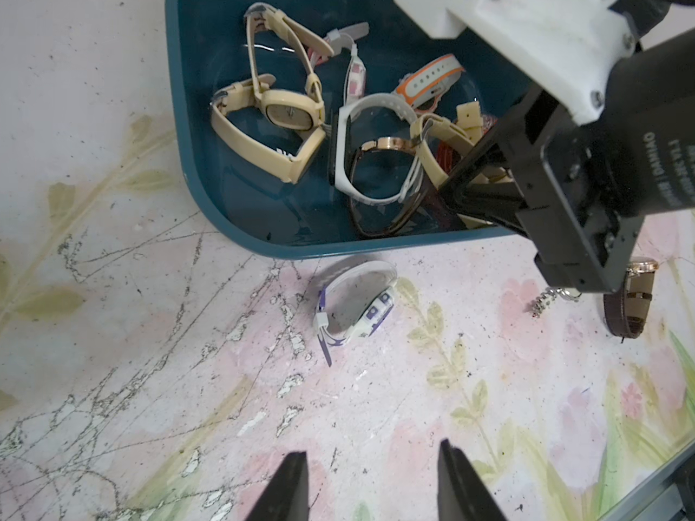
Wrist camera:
**Quick one: depth of the surface at column 93, row 440 in metres?**
Depth: 0.20 metres.

**What's the camera depth reading for the surface at column 82, row 225 in metres?**
Depth: 0.21 metres.

**quick check: the surface at column 460, row 427 or the surface at column 92, row 193 closer to cam?**
The surface at column 92, row 193.

**How far does the camera sit from the surface at column 264, row 305 in metres?**
The depth is 0.23 metres.

